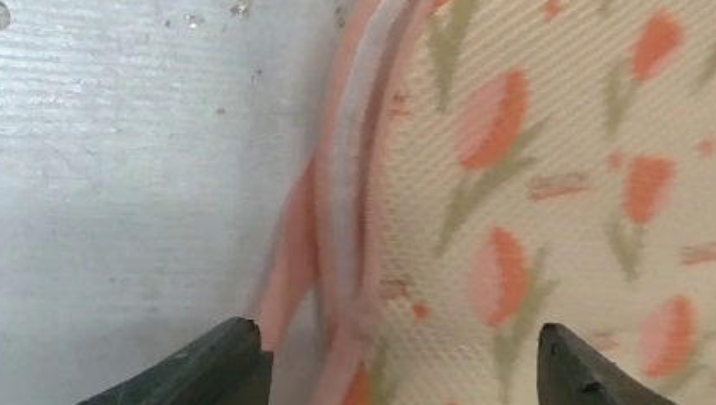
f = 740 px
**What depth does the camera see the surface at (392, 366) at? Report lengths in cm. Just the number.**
20.3

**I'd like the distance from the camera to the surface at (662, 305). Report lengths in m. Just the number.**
0.237

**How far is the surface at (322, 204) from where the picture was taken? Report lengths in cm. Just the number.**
19.9

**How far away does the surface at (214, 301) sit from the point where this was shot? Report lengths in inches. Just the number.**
8.4

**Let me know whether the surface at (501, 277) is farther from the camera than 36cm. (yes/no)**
no

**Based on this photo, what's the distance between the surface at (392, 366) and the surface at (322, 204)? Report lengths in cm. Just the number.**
4.9

